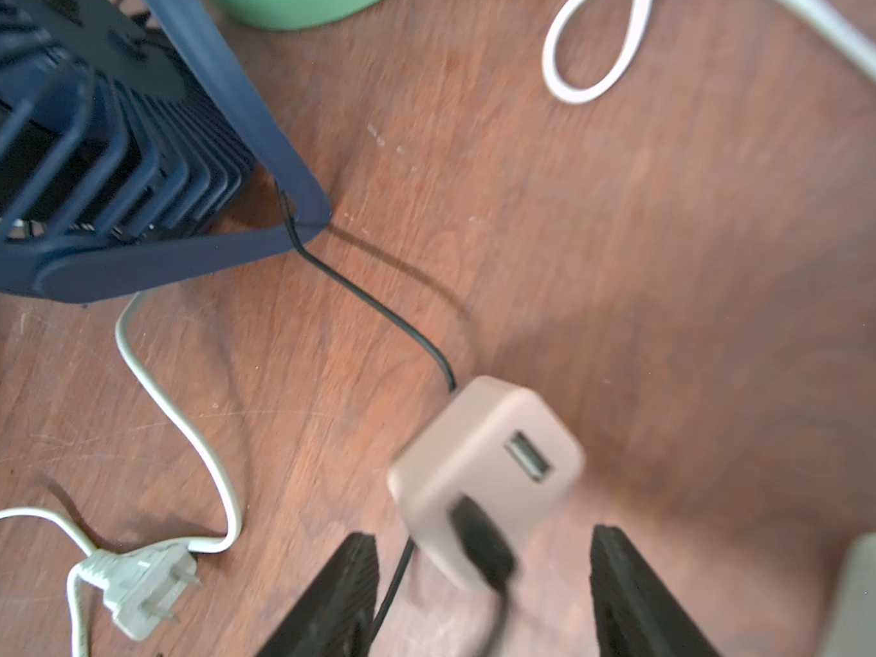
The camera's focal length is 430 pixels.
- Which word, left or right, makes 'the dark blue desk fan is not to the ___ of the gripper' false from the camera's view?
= left
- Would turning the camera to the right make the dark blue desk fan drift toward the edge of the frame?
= yes
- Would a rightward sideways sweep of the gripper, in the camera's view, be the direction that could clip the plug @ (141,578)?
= no
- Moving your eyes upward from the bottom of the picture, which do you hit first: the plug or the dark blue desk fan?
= the plug
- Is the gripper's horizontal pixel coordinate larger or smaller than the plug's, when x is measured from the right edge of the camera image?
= smaller
